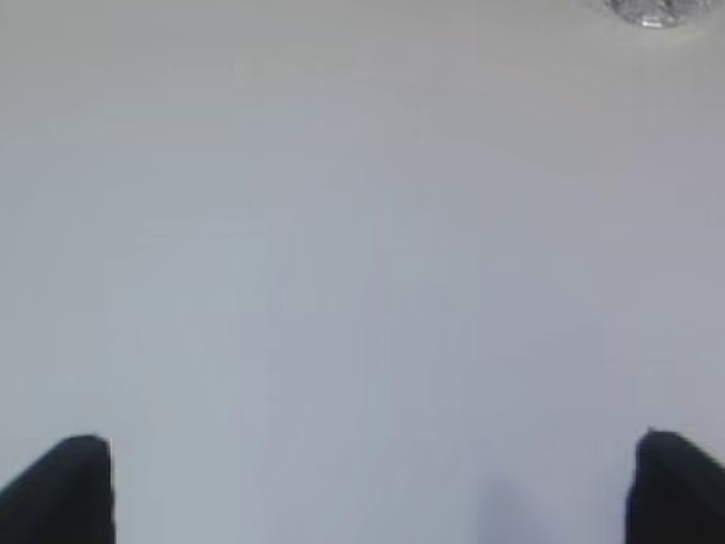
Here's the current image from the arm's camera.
### Which of the two, the surface at (x=638, y=64) or the surface at (x=254, y=519), is further from the camera? Answer in JSON.
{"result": "surface at (x=638, y=64)"}

### The surface at (x=361, y=455) vs the surface at (x=285, y=45): is the first one nearer the camera? Answer in JSON.
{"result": true}

### Let me know the depth of the surface at (x=563, y=31). In inches, please. Answer in JSON.
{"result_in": 19.1}

### Estimate the real-world distance between the surface at (x=74, y=248) and the surface at (x=361, y=455). In inches, please. Answer in JSON.
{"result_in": 6.1}

### Would you say the surface at (x=328, y=6) sits under 8.3 inches away from the camera? Answer in JSON.
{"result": false}

### Find the distance between the surface at (x=74, y=248) and the camera. In inches, please. Answer in JSON.
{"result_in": 16.2}

